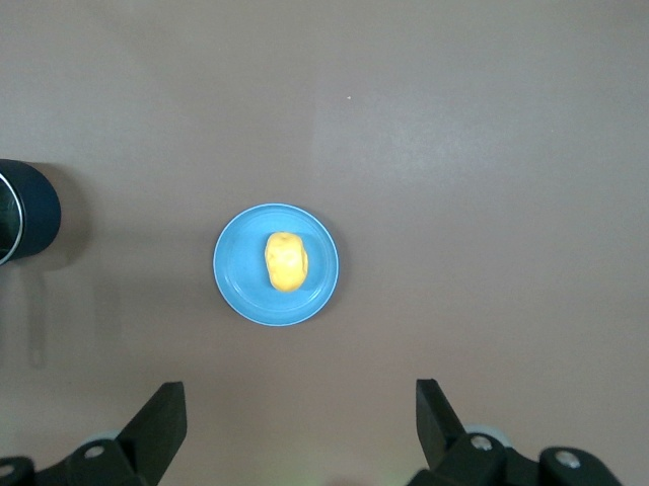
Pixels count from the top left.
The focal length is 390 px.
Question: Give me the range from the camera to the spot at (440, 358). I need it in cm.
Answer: approximately 65.8 centimeters

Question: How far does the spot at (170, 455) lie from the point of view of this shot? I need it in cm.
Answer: approximately 13.6 centimeters

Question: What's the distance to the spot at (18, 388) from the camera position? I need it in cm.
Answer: approximately 69.7 centimeters

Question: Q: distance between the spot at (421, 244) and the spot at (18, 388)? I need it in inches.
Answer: approximately 29.6 inches

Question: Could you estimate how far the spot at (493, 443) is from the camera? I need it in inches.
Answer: approximately 4.0 inches

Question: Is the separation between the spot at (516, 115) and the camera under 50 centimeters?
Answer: no

